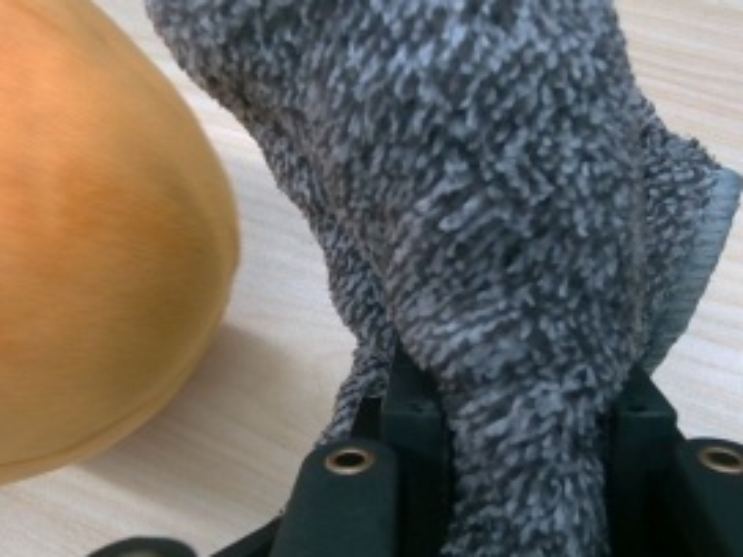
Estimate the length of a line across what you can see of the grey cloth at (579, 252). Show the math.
Actual span ≈ 6.6 cm
Edges: (358, 344), (735, 188)
Span in the image = √((735 - 358)² + (344 - 188)²) = 408 px
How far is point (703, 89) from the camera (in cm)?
24.5
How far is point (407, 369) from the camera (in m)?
0.09
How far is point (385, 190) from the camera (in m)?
0.07
